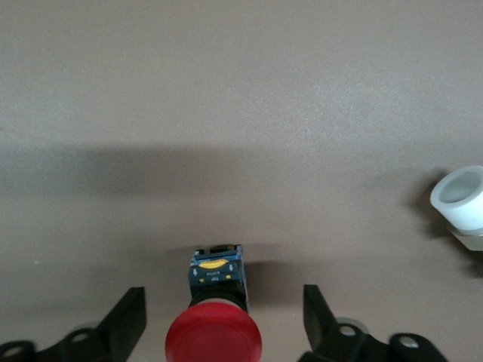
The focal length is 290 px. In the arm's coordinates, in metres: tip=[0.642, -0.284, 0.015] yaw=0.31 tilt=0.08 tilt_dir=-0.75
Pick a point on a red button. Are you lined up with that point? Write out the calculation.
Red button: at (214, 340)
Spot straight below the gripper: (225, 294)
Error right in the picture ≈ -0.003 m
Error up in the picture ≈ 0.008 m, ignoring height (the point only appears below the landing spot because of the viewpoint)
Picture right, in the arm's axes = (cos(yaw), sin(yaw)) = (cos(0.31), sin(0.31)) = (0.952, 0.305)
Picture up, in the arm's axes = (-sin(yaw), cos(yaw)) = (-0.305, 0.952)
Move = error right × picture right + error up × picture up = -0.003 × (0.952, 0.305) + 0.008 × (-0.305, 0.952) = (-0.005, 0.007) m
Target = tip + move = (0.642, -0.284) + (-0.005, 0.007) = (0.637, -0.277) m
Length of the move = √((-0.005)² + 0.007²) = 0.009 m
Lined up (within 0.02 m)? 0.009 < 0.02, so yes
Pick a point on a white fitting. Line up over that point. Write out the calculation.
White fitting: at (459, 200)
Spot straight below the gripper: (225, 294)
Error right in the picture ≈ 0.131 m
Error up in the picture ≈ 0.052 m
Picture right, in the arm's axes = (cos(yaw), sin(yaw)) = (cos(0.31), sin(0.31)) = (0.952, 0.305)
Picture up, in the arm's axes = (-sin(yaw), cos(yaw)) = (-0.305, 0.952)
Move = error right × picture right + error up × picture up = 0.131 × (0.952, 0.305) + 0.052 × (-0.305, 0.952) = (0.109, 0.089) m
Target = tip + move = (0.642, -0.284) + (0.109, 0.089) = (0.751, -0.195) m
Length of the move = √(0.109² + 0.089²) = 0.141 m
Lined up to begin with (within 0.02 m)? 0.141 ≥ 0.02, so no
